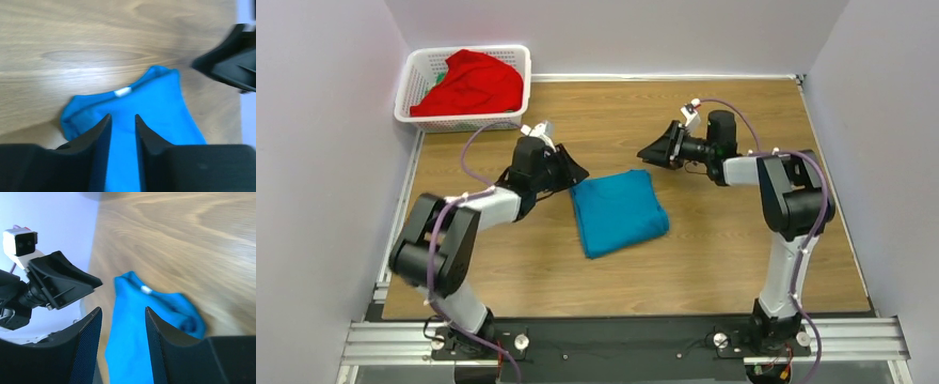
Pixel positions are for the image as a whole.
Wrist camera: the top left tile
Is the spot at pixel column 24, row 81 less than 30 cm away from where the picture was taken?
yes
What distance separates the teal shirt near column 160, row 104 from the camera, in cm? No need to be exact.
25
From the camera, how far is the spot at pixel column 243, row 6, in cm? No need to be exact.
60
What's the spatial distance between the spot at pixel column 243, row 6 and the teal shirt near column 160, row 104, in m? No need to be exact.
0.64
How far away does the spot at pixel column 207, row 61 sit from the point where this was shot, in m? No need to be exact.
0.24
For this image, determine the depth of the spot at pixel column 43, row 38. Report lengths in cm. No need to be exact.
16
